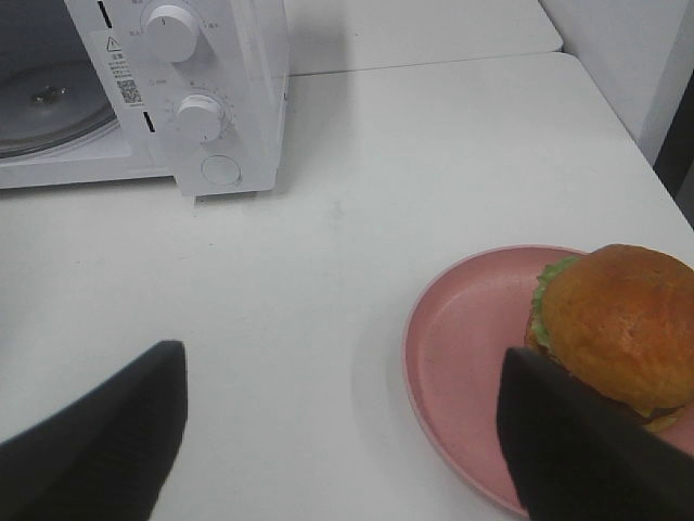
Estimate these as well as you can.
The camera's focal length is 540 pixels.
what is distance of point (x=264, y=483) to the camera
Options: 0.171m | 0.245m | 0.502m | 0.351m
0.351m
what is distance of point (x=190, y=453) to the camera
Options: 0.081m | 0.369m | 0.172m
0.369m
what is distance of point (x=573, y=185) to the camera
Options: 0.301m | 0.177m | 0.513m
0.513m
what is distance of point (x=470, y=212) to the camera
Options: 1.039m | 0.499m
0.499m
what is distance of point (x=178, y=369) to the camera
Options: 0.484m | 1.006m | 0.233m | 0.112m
0.112m
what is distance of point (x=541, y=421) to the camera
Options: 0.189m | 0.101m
0.101m
